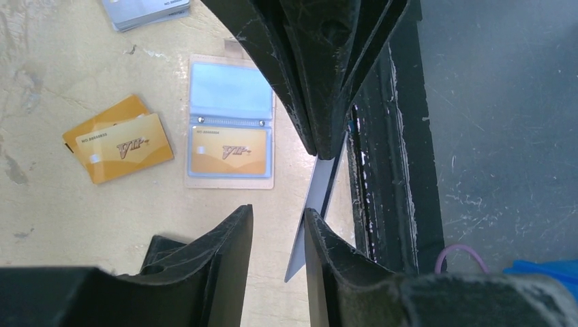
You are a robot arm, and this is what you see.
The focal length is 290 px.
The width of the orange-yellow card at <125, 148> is 0.05 metres.
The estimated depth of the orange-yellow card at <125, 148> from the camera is 0.32 metres.
